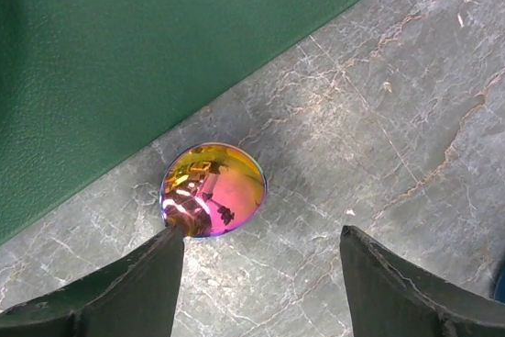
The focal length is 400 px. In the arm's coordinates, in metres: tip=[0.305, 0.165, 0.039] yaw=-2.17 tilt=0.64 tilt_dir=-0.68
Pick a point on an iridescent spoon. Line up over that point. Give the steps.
Iridescent spoon: at (214, 185)
Spot straight below the gripper: (257, 209)
Offset right in the image ≈ -0.017 m
Offset up in the image ≈ 0.019 m
Image right, in the arm's axes = (cos(yaw), sin(yaw)) = (cos(-2.17), sin(-2.17)) = (-0.564, -0.826)
Image up, in the arm's axes = (-sin(yaw), cos(yaw)) = (0.826, -0.564)
Move = offset right * image right + offset up * image up = -0.017 * (-0.564, -0.826) + 0.019 * (0.826, -0.564) = (0.025, 0.003) m
Target = tip + move = (0.305, 0.165) + (0.025, 0.003) = (0.330, 0.168) m
Length of the move = sqrt(0.025^2 + 0.003^2) = 0.025 m
Lined up before moving (within 0.02 m)? 0.025 >= 0.02, so no
